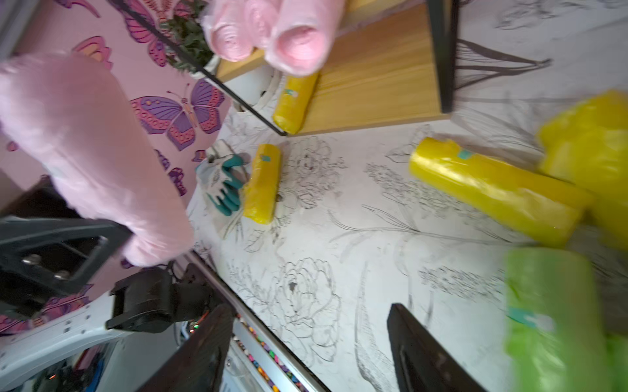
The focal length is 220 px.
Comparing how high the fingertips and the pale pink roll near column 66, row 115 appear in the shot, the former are lower.
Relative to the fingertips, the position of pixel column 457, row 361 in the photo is lower.
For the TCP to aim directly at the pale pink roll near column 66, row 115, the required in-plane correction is 12.4 centimeters left and 7.1 centimeters up.
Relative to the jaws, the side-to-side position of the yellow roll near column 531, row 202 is 18.5 centimeters right.
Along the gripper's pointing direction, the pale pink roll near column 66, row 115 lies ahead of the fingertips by 5.3 centimeters.
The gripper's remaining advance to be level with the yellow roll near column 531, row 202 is 10.1 centimeters.
